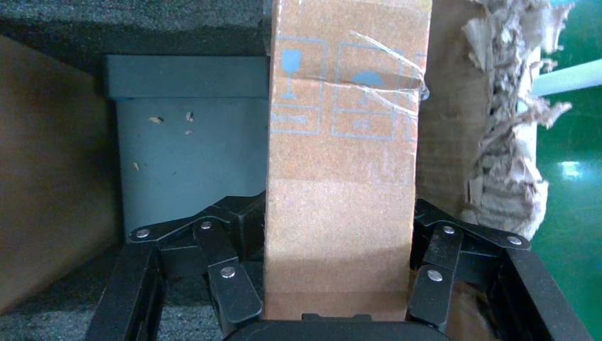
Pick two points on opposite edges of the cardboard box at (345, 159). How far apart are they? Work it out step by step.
Real size ≈ 5.2 cm
Edge pixels: (268, 156), (415, 162)
Size in pixels = √((415 − 268)² + (162 − 156)²) = 147 px
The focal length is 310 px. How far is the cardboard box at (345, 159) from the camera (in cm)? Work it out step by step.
Depth = focal length × real size / size in pixels = 310 × 5.2 / 147 = 11.0 cm
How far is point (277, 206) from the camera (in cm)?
10.7
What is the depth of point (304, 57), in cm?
10.3
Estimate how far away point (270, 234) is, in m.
0.11
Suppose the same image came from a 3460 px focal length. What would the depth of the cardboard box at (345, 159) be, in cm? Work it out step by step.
Depth = focal length × real size / size in pixels = 3460 × 5.2 / 147 = 122.4 cm
